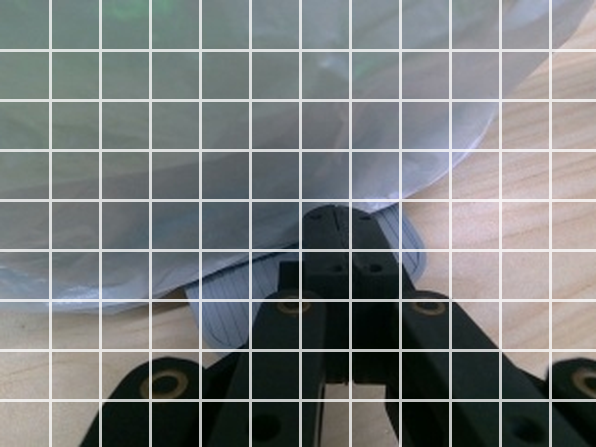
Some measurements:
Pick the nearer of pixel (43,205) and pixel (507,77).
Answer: Pixel (43,205), by the look of it.
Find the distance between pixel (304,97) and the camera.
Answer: That's 6.8 cm.
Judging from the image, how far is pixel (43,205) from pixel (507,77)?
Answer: My estimate is 9.7 cm.
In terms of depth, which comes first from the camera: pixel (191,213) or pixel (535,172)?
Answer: Closer: pixel (191,213)
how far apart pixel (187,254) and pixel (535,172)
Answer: 13.9 cm or so.
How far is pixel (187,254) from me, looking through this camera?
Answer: It's 10.2 cm away.
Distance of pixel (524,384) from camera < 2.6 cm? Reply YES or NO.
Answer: NO
